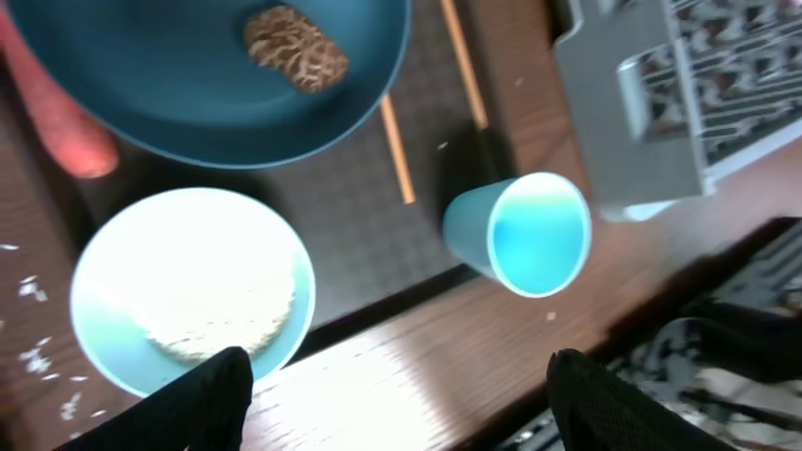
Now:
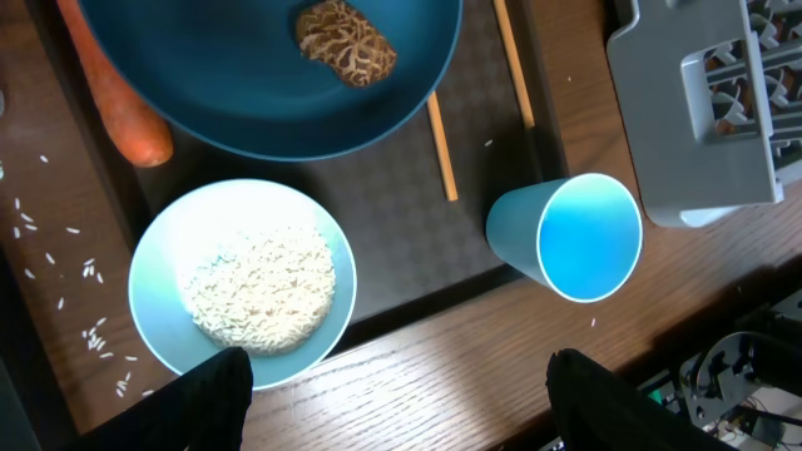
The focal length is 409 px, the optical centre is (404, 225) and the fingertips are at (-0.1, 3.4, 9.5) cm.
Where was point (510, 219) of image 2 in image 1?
[464, 220]
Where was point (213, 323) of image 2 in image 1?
[167, 337]
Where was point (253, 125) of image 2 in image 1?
[203, 133]
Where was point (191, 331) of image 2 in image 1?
[142, 346]
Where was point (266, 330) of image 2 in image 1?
[224, 340]
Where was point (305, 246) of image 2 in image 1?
[261, 254]
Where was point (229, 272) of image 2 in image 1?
[183, 284]
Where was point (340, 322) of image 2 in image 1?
[299, 329]
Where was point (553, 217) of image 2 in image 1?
[504, 217]
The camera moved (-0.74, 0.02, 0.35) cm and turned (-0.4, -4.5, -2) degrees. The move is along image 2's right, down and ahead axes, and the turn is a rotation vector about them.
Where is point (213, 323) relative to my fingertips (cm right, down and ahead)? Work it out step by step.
In image 1: (167, 337)
Lens distortion: small
With the camera's turn undone = (167, 337) rotated by (0.4, 4.5, 2) degrees = (205, 322)
Shift in x = 205 − 213 = -8 px, too small to triangulate
Depth by eye ≈ 25.1 cm
Right of the camera = (x − centre x) × depth ÷ focal length = (213 − 404) × 25.1 ÷ 409 = -11.7 cm
Down from the camera = (y − centre y) × depth ÷ focal length = (323 − 225) × 25.1 ÷ 409 = 6.0 cm
Offset = (right, down, depth) − fingertips = (-11.7, 6.0, 25.1) − (-0.1, 3.4, 9.5) = (-11.6, 2.6, 15.6) cm
Would the fingertips close on that exact spot? no
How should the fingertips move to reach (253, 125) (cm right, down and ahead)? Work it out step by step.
In image 1: (203, 133)
Lens distortion: small
With the camera's turn undone = (203, 133) rotated by (0.4, 4.5, 2) degrees = (244, 127)
Shift in x = 244 − 253 = -9 px, too small to triangulate
Depth by eye ≈ 25.1 cm
Right of the camera = (x − centre x) × depth ÷ focal length = (253 − 404) × 25.1 ÷ 409 = -9.3 cm
Down from the camera = (y − centre y) × depth ÷ focal length = (125 − 225) × 25.1 ÷ 409 = -6.1 cm
Offset = (right, down, depth) − fingertips = (-9.3, -6.1, 25.1) − (-0.1, 3.4, 9.5) = (-9.2, -9.5, 15.6) cm
Would the fingertips close on that exact spot? no
